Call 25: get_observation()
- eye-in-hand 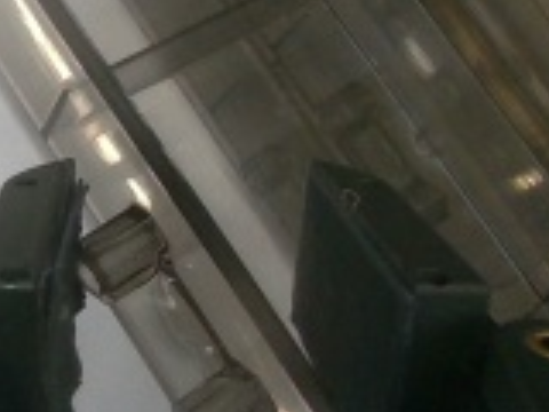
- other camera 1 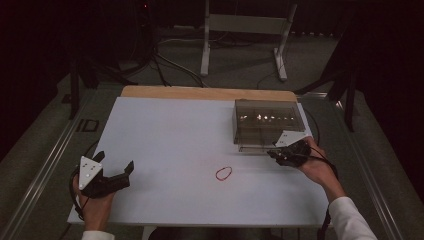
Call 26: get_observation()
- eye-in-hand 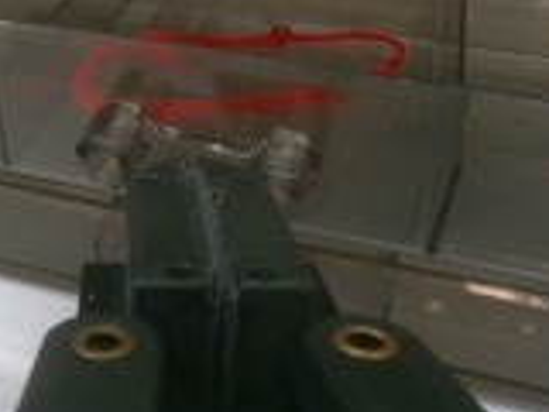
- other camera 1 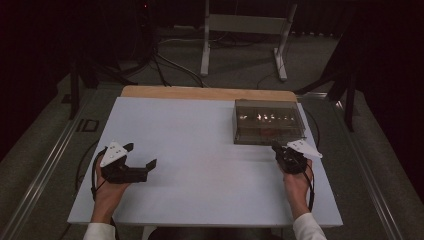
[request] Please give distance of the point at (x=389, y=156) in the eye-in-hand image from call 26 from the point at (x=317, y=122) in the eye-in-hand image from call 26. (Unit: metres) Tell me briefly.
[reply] approx 0.010 m
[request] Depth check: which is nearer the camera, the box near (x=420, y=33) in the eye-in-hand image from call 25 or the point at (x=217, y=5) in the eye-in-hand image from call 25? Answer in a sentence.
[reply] The box near (x=420, y=33) in the eye-in-hand image from call 25 is closer to the camera.
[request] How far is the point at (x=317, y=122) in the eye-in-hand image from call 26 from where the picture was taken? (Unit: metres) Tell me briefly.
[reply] About 0.097 m from the camera.
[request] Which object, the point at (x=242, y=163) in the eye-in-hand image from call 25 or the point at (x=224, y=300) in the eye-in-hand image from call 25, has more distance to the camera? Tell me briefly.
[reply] the point at (x=242, y=163) in the eye-in-hand image from call 25
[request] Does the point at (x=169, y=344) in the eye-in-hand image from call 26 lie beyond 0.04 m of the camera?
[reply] yes
